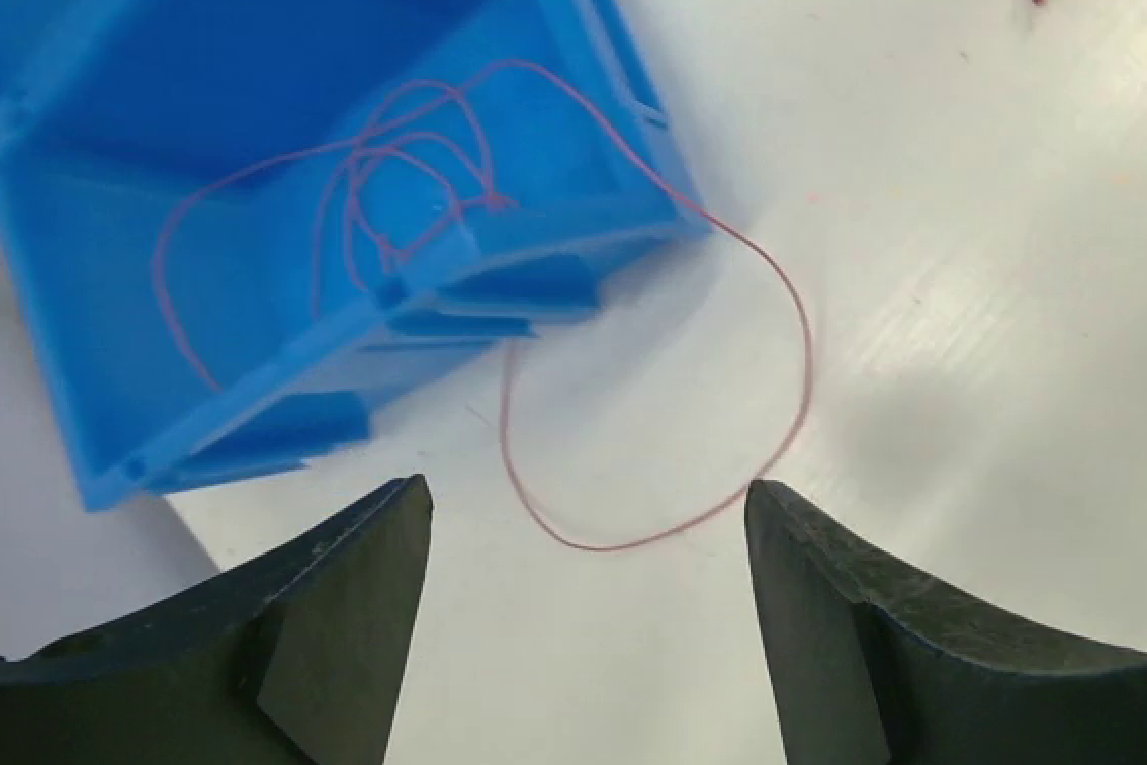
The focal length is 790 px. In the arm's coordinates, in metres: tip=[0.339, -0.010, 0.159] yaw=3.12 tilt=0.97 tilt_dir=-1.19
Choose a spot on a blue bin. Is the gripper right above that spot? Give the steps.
Blue bin: pixel (154, 49)
Going straight down, the gripper lands at: (806, 439)
Gap right in the picture ≈ -0.207 m
Gap up in the picture ≈ 0.141 m
Picture right, in the arm's axes = (cos(yaw), sin(yaw)) = (cos(3.12), sin(3.12)) = (-1.000, 0.022)
Picture up, in the arm's axes = (-sin(yaw), cos(yaw)) = (-0.022, -1.000)
Move = gap right × picture right + gap up × picture up = -0.207 × (-1.000, 0.022) + 0.141 × (-0.022, -1.000) = (0.204, -0.146) m
New position = tip + move = (0.339, -0.010) + (0.204, -0.146) = (0.543, -0.156) m
Distance to move = √(0.204² + (-0.146)²) = 0.251 m
Lined up (within 0.02 m)? 0.251 ≥ 0.02, so no
